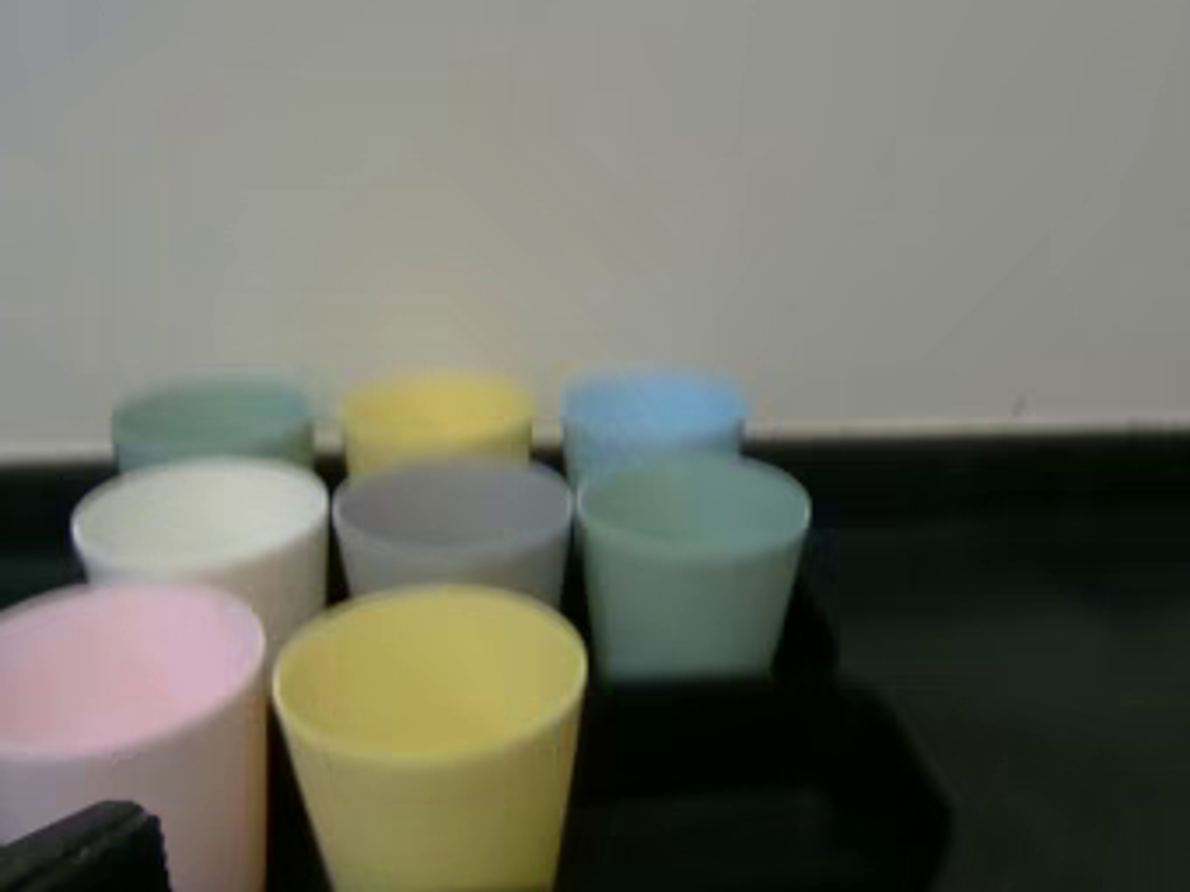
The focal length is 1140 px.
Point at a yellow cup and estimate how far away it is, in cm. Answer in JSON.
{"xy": [435, 676], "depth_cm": 31.5}
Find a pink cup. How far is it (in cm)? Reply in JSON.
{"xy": [99, 687], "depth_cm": 29.7}
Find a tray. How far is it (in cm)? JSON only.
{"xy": [761, 820], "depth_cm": 35.7}
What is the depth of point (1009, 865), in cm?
34.6
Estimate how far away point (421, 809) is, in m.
0.259
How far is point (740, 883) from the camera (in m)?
0.281
